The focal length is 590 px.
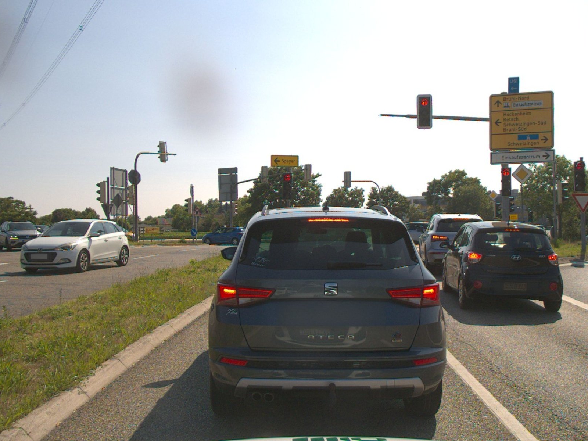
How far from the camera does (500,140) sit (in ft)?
80.0

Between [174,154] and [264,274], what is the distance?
38540 mm

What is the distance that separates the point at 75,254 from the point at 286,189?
50.5 metres

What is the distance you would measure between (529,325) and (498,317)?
0.77 m

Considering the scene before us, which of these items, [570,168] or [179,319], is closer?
[179,319]

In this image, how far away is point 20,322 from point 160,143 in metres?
33.9

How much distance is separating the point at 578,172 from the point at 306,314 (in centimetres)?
6986

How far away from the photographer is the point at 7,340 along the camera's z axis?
21.7ft

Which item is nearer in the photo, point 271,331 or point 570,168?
point 271,331

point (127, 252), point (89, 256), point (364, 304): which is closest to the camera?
point (364, 304)

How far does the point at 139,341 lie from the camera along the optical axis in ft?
22.7

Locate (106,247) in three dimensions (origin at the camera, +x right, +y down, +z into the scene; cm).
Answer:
(-575, 80, 1833)

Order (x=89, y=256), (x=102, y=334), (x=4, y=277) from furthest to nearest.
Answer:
(x=89, y=256) > (x=4, y=277) > (x=102, y=334)

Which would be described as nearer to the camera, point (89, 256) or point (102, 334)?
point (102, 334)

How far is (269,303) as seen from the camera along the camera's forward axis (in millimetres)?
3980

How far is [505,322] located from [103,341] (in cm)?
579

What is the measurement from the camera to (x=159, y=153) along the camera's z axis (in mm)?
39648

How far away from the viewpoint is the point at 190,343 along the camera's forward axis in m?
7.29

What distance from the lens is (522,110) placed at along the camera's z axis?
79.1 ft

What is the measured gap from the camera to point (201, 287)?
11720mm

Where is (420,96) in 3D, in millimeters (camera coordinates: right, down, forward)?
(5347, -4968, 24839)

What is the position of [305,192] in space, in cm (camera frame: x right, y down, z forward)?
(131, -311, 6803)

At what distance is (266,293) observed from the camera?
13.1 feet
